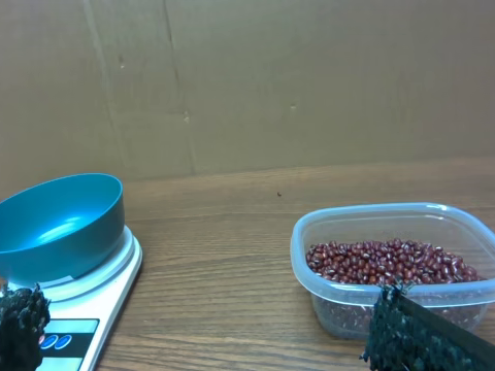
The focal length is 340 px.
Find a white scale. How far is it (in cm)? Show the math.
Position in the image: (88, 298)
Opposite edges: (49, 283), (116, 314)
Size in pixels = √((116 − 49)² + (314 − 283)²) = 74 px
Physical size ≈ 7.6 cm
Depth = focal length × physical size / size in pixels = 340 × 7.6 / 74 = 34.9 cm
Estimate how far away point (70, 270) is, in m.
0.334
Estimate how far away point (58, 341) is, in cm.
30.7
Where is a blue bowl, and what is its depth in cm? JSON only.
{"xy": [58, 211], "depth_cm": 44.4}
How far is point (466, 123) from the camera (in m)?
0.534
